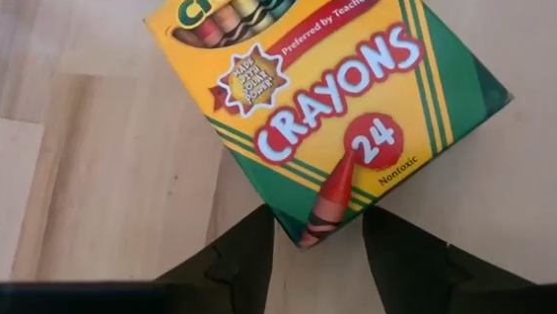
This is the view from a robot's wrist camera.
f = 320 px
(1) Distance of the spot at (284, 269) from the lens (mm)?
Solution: 117 mm from the camera.
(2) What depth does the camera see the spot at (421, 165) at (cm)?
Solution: Looks like 8.5 cm.
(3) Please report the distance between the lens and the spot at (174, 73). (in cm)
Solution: Depth: 14.1 cm.
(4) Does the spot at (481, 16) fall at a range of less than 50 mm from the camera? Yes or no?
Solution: No.
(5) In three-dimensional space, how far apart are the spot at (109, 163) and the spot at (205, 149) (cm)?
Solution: I get 4.6 cm.
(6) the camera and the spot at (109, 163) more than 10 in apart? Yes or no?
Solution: No.
